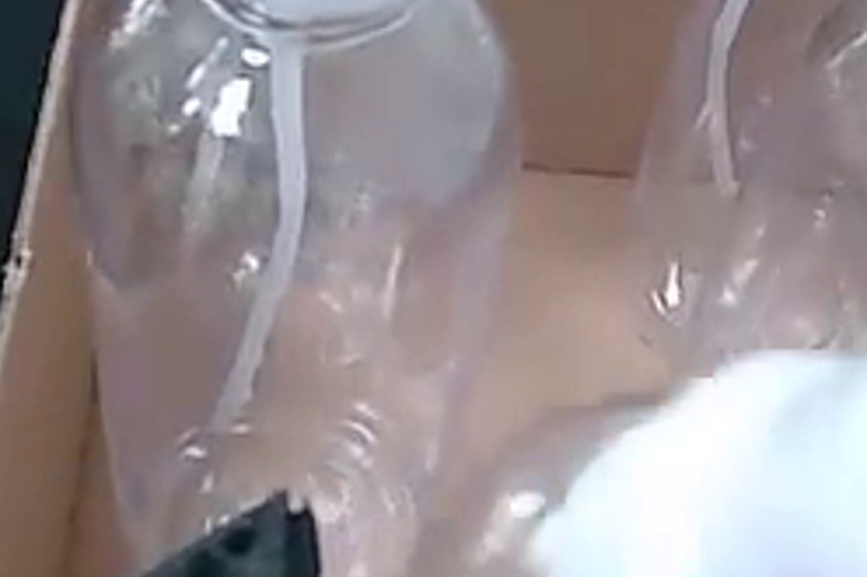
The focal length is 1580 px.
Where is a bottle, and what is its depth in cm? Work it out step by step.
Location: (291, 120)
Opposite edges: (90, 69), (509, 84)
Apparent size = √((509 - 90)² + (84 - 69)²) = 419 px
Actual size ≈ 3.7 cm
Distance = focal length × actual size / apparent size = 1580 × 3.7 / 419 = 14.0 cm
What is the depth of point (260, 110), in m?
0.132
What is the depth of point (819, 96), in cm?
16.4
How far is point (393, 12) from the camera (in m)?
0.126
